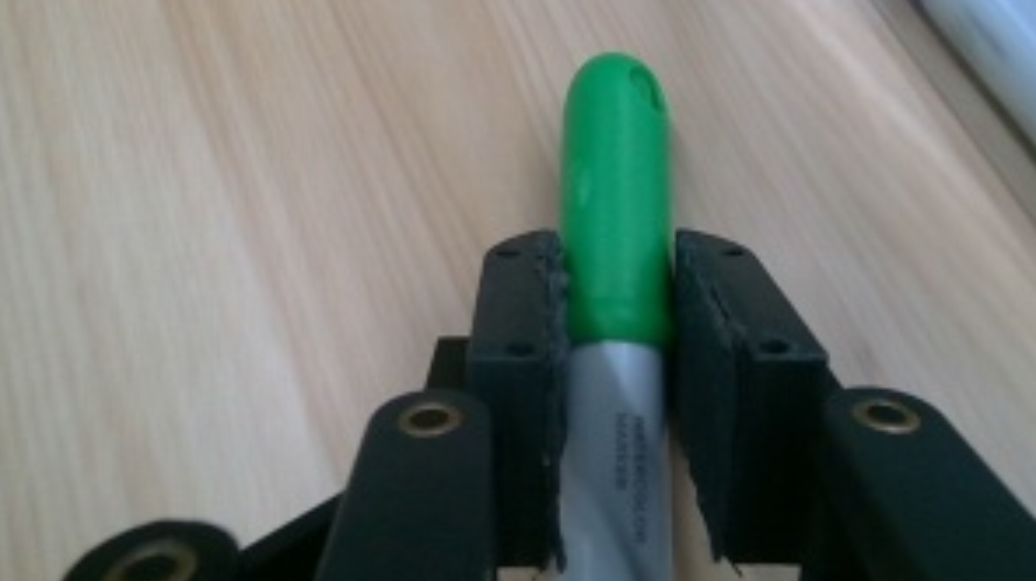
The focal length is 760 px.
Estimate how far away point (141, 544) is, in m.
0.06
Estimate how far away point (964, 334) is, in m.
0.11
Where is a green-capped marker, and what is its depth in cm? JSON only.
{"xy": [617, 187], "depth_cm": 9.4}
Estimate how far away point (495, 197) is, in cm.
12.2
